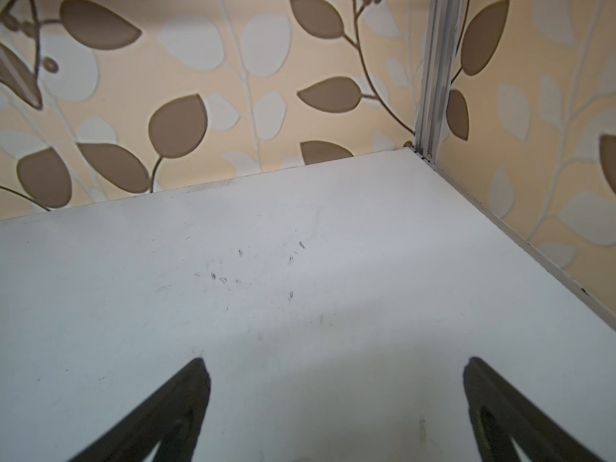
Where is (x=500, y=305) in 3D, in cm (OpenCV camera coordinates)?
(17.0, 6.1, 21.2)

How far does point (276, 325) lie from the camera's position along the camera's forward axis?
22.8 cm

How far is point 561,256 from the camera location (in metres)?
0.271

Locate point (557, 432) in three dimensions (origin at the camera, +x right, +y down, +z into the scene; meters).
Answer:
(0.060, 0.045, 0.057)

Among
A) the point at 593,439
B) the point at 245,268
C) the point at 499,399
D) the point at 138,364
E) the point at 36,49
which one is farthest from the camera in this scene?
the point at 36,49

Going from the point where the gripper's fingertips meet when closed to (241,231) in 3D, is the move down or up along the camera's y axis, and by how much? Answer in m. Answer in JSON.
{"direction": "up", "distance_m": 0.048}

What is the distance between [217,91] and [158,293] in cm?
30.3

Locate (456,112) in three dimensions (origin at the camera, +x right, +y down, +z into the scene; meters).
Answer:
(0.250, -0.186, 0.406)

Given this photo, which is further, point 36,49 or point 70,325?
point 36,49

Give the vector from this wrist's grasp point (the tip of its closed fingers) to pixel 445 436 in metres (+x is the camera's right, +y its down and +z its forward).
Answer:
(0.076, 0.071, 0.059)

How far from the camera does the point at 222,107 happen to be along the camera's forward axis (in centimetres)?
43.4

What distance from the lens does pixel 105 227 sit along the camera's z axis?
0.381 m

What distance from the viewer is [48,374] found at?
22.5 cm

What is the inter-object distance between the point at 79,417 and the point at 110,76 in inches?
15.58

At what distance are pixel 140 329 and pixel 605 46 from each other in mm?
469

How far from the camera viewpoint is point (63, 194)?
46.8cm

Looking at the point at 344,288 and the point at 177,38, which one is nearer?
the point at 344,288

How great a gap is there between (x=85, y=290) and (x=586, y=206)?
52.2 cm

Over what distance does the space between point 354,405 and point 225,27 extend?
1.501ft

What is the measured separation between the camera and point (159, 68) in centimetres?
39.4

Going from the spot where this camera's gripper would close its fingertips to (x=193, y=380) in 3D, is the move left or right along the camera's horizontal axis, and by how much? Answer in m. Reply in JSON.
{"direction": "left", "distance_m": 0.046}

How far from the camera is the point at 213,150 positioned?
0.468 meters

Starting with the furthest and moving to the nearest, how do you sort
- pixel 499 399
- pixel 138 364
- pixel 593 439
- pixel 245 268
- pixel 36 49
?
pixel 36 49
pixel 245 268
pixel 138 364
pixel 593 439
pixel 499 399

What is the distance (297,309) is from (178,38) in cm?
38.8

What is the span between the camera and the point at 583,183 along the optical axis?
236 mm

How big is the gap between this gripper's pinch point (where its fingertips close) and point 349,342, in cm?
12.0

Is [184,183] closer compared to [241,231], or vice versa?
[241,231]
